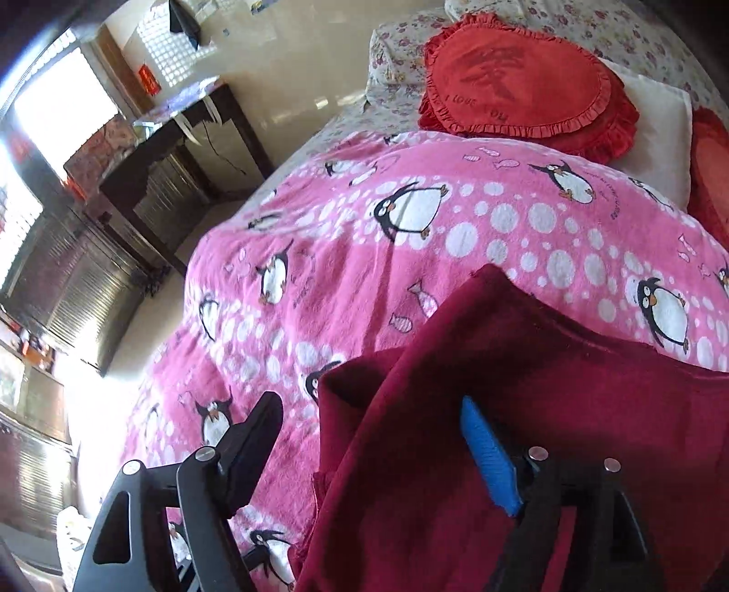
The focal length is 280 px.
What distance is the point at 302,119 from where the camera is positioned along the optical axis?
41.82 inches

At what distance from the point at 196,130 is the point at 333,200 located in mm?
1305

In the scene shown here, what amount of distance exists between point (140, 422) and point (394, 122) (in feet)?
2.227

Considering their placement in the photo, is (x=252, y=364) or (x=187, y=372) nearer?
(x=252, y=364)

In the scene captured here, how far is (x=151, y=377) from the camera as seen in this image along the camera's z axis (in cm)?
27.2

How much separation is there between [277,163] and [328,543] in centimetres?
174.3

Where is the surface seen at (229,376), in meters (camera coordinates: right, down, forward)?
(-0.114, 0.044, 0.212)

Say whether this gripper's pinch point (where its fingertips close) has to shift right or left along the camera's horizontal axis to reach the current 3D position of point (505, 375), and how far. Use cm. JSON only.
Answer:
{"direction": "right", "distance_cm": 5.8}

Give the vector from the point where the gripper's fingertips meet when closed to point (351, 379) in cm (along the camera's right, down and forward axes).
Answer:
(-0.8, -1.0, 0.1)

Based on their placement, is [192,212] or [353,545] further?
[192,212]

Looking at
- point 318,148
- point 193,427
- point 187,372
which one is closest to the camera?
point 193,427

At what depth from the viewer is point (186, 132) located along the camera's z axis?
2.847 ft

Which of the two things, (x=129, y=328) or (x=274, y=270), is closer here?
(x=274, y=270)

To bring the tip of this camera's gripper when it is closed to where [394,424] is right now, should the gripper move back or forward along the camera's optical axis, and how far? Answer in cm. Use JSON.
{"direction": "back", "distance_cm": 2.2}

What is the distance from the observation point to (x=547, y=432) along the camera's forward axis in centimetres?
9.7

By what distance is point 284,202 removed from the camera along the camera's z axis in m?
0.330

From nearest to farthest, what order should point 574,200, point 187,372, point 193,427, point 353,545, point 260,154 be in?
point 353,545
point 574,200
point 193,427
point 187,372
point 260,154

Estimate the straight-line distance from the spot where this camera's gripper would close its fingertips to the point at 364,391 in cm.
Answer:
0.5

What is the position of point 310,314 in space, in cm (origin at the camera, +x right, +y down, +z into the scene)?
(-3.7, -0.6, 18.6)

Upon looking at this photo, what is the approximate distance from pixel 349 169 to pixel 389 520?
366mm

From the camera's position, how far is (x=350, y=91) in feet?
2.785

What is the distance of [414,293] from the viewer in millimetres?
159

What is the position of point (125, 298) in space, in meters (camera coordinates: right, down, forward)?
(-1.739, -0.182, 1.475)

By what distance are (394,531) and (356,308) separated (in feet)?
0.413

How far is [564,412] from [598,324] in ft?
0.183

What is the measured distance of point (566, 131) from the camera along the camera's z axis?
260 millimetres

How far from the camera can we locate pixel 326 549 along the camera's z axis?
0.308ft
